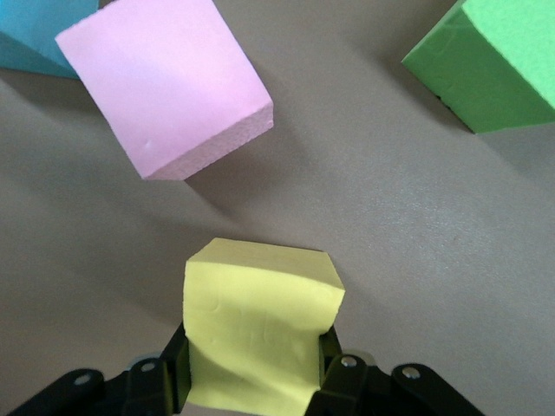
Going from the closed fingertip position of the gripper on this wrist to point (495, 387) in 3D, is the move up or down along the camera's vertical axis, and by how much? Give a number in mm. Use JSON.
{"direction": "down", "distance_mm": 47}

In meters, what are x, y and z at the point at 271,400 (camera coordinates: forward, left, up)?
(0.133, 0.003, -0.076)

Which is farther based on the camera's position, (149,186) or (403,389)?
(149,186)

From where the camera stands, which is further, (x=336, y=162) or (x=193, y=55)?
(x=336, y=162)

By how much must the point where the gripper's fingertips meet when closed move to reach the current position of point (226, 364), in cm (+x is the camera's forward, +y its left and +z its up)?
(-3.1, 1.0, -0.2)

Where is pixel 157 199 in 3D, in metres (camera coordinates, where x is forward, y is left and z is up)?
(0.189, 0.069, 0.005)

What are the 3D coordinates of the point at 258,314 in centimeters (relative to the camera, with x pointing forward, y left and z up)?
(13.1, 0.8, -4.1)

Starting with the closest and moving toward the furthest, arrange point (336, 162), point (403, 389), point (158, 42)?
point (403, 389) < point (158, 42) < point (336, 162)

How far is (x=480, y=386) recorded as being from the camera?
0.650 ft

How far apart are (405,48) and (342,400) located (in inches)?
7.01

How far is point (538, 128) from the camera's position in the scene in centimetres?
18.8

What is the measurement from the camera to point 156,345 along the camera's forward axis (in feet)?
0.641

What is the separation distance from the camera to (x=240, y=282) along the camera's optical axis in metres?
0.130

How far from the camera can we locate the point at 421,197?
0.624 feet

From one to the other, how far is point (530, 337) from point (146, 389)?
212 mm

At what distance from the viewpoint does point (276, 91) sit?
0.186 m

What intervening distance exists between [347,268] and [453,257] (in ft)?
0.202

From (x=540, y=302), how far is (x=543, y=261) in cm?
2.4

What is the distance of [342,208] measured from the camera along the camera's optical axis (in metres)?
0.190

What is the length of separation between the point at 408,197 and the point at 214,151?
0.111m

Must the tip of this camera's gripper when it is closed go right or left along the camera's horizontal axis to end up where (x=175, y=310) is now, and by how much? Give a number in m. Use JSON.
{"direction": "left", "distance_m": 0.049}

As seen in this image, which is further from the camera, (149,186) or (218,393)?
(149,186)

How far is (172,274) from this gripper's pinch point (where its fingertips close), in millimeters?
62

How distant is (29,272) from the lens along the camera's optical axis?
19.2 centimetres

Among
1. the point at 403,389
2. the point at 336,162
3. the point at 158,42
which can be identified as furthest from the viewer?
the point at 336,162

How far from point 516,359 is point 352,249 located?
0.119 m

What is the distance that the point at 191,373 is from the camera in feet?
0.441
